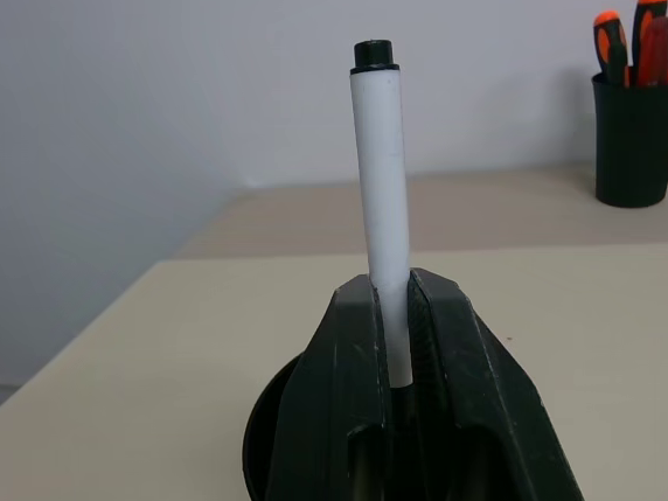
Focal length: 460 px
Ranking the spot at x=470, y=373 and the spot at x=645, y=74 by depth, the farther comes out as the spot at x=645, y=74.
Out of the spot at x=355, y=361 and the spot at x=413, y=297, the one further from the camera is the spot at x=413, y=297.
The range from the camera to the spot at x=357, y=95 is 8.8 cm.
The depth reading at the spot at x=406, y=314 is 9.5 cm.
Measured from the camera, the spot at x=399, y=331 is 9.5 cm away.
